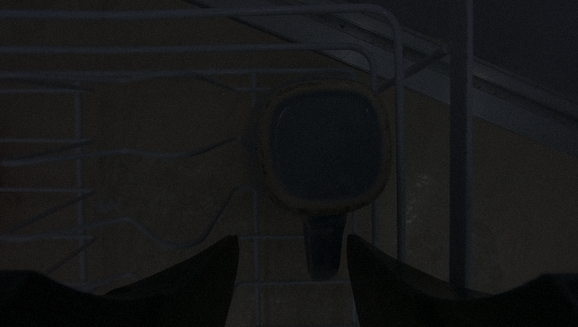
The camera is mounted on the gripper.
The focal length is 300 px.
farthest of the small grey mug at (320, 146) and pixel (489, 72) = Pixel (489, 72)
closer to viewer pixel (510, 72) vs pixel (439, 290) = Pixel (439, 290)
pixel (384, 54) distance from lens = 21.5 centimeters
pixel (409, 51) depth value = 22.1 centimeters
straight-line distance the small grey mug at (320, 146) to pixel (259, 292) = 14.1 centimeters
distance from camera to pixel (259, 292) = 20.2 centimeters
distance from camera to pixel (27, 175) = 20.5 centimeters
